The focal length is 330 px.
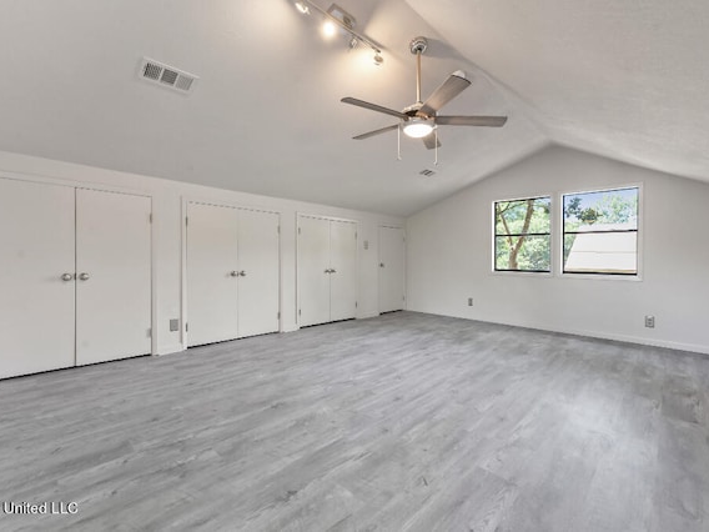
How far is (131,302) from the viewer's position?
3.98 meters

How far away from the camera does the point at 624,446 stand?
209 centimetres

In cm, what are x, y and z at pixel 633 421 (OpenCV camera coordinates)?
(207, 115, 241)

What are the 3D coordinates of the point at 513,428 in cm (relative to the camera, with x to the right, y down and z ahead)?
(113, 115, 232)

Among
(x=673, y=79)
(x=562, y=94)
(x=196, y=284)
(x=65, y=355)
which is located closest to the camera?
(x=673, y=79)

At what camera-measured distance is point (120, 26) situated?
2.26 meters

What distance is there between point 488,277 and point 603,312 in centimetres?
182

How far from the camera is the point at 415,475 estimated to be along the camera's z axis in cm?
183

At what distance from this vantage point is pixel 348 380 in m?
3.26

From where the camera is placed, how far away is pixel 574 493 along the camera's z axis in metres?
1.66

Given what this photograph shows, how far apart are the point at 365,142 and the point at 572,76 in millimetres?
2304

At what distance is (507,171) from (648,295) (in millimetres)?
2854

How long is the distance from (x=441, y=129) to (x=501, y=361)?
2910 millimetres

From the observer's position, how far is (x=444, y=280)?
6.83 metres

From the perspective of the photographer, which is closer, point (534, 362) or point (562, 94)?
point (562, 94)

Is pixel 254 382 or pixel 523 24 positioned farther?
pixel 254 382

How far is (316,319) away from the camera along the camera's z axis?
5.92 metres

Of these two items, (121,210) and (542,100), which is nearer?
(542,100)

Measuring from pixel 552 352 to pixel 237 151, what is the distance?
15.0 ft

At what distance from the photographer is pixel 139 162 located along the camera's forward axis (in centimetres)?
378

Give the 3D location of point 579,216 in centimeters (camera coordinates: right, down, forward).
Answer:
(359, -79, 521)

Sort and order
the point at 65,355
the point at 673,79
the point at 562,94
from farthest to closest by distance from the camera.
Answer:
the point at 65,355, the point at 562,94, the point at 673,79

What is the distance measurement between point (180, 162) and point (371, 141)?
7.46 feet
